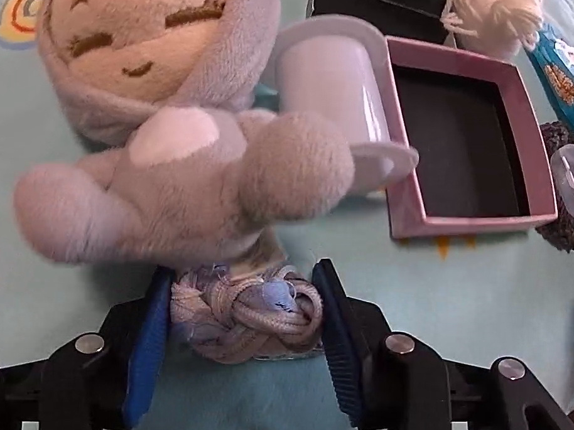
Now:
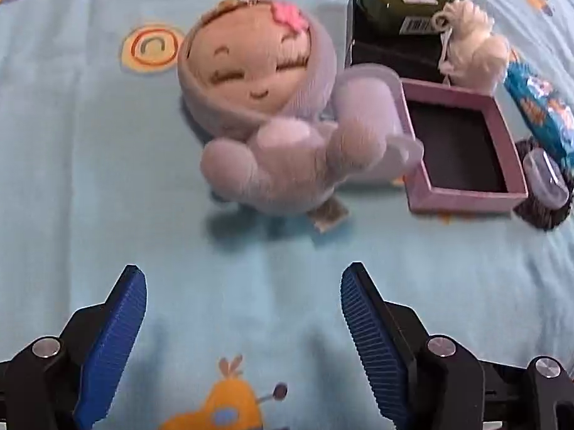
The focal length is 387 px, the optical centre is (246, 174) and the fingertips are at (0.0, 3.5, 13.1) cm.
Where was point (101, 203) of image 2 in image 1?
out of view
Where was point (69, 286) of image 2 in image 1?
out of view
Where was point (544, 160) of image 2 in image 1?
out of view
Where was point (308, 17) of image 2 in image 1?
out of view
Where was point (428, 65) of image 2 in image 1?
[426, 17]
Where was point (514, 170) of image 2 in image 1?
[539, 175]
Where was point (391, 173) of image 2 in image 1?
[366, 186]
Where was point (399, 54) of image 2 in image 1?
out of view
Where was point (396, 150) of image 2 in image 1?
[373, 160]
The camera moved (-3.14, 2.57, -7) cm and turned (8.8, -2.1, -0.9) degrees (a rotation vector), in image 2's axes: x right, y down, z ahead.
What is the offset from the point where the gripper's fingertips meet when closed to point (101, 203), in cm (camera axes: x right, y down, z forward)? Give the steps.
In image 1: out of view, so can't triangulate
Depth by eye ≈ 18.3 cm
Right of the camera ≈ -7.2 cm
Down from the camera ≈ 1.5 cm
Offset = (right, down, depth) − fingertips = (-7.2, 1.5, 18.3) − (0.0, 3.5, 13.1) = (-7.2, -2.0, 5.2) cm
Between the fingers? no
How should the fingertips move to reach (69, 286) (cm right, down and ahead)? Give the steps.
In image 1: out of view, so can't triangulate
Depth by eye ≈ 16.2 cm
Right of the camera ≈ -8.3 cm
Down from the camera ≈ 5.2 cm
Offset = (right, down, depth) − fingertips = (-8.3, 5.2, 16.2) − (0.0, 3.5, 13.1) = (-8.3, 1.7, 3.1) cm
Between the fingers? no
